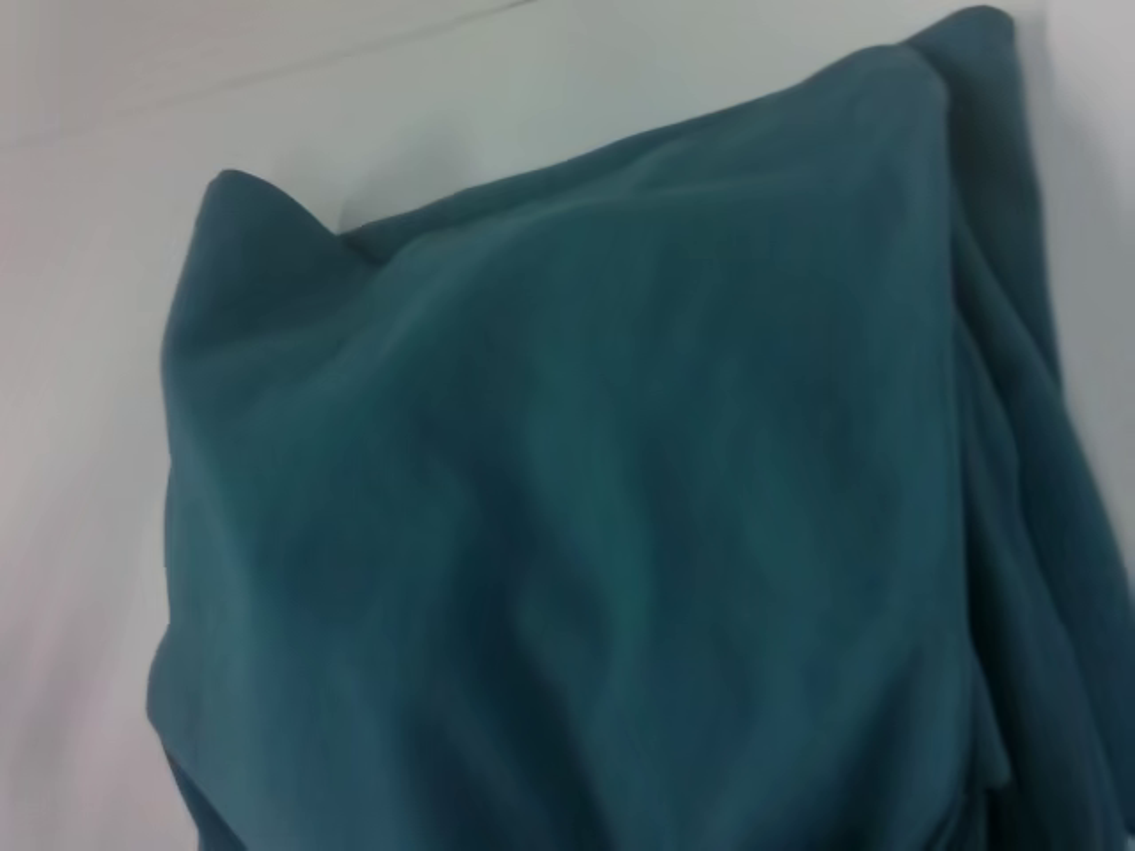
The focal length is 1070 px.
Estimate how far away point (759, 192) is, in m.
0.24
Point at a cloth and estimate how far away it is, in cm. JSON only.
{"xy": [632, 554], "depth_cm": 21.2}
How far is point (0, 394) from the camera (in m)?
0.46
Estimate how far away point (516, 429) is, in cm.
23.1
